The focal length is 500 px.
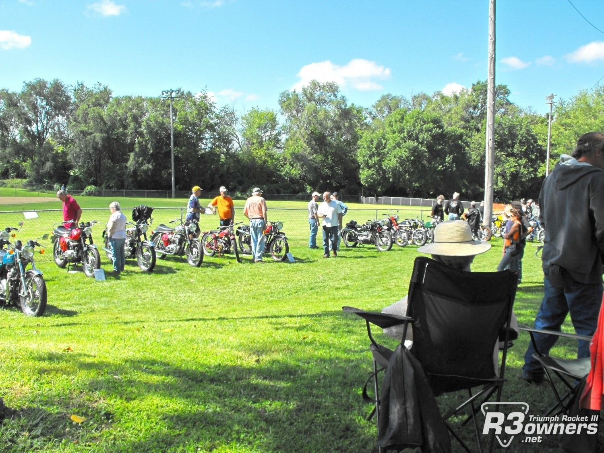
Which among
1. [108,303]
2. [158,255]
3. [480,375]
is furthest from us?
[158,255]

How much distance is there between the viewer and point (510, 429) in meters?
2.83

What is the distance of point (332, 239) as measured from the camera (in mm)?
14555

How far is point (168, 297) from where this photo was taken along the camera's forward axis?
9.31m

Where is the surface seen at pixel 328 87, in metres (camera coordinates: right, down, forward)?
(3.95, -20.47, 73.25)

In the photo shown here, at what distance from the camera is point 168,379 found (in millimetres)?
3627

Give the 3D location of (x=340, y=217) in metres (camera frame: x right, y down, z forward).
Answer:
(1.18, -0.27, 15.19)

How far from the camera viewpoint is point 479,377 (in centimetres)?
271

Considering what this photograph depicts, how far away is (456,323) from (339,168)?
212 feet

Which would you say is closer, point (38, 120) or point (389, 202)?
point (389, 202)

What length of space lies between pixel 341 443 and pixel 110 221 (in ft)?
29.6

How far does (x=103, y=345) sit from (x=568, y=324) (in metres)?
5.21

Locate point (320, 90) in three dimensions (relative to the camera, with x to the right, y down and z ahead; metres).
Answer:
(2.72, -20.12, 73.69)

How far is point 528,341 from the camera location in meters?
4.90

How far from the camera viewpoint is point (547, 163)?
43.1m

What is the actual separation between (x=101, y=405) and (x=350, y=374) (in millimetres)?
1803

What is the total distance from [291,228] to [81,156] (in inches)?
1765

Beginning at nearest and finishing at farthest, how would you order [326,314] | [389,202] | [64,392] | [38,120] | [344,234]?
[64,392]
[326,314]
[344,234]
[389,202]
[38,120]

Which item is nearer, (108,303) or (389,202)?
(108,303)

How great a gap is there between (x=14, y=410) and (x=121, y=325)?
3.57 metres

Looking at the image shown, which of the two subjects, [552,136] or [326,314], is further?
[552,136]

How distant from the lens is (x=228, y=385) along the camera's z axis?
11.7 feet

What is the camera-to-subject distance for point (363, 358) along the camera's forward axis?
434cm
